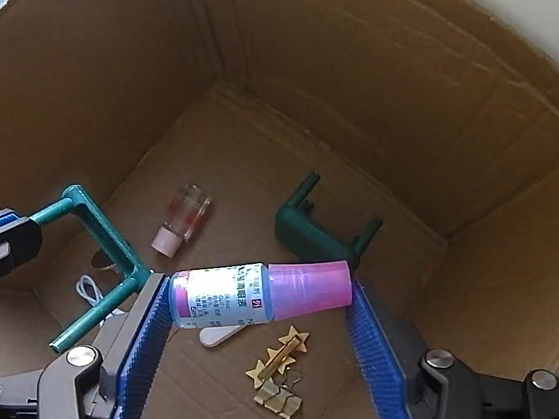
> Camera-to-pink cap seen at [301, 288] range, in cm?
~10.1 cm
> Okay, and how long is the pink cap seen at [301, 288], in cm?
~2.3 cm
> Width across the pink cap seen at [301, 288], please. Use cm.
~1.4 cm
